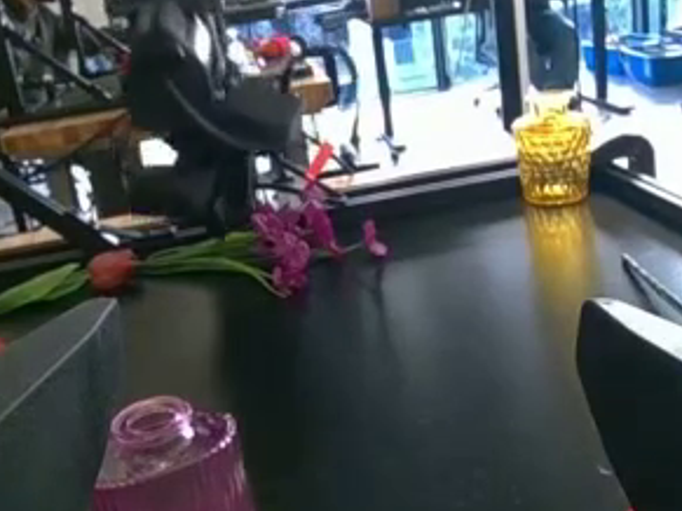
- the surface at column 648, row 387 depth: 93mm
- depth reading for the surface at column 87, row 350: 90mm
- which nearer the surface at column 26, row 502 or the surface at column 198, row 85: the surface at column 26, row 502
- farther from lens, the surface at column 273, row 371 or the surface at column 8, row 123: the surface at column 8, row 123
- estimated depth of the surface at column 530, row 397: 444mm
